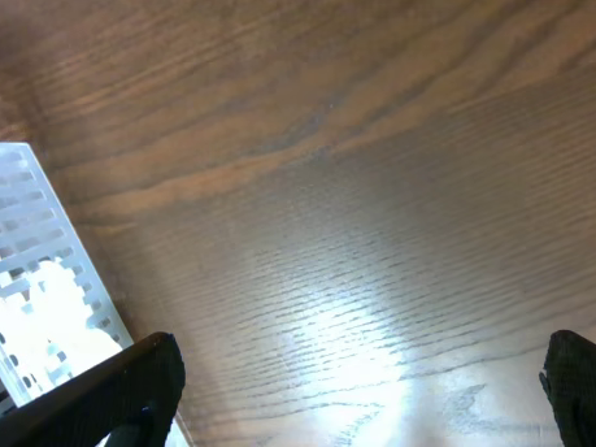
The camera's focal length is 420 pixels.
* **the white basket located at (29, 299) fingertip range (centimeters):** 24.0
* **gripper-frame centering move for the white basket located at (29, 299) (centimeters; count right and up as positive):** (-19.0, -7.6)
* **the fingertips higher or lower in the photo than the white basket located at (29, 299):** lower
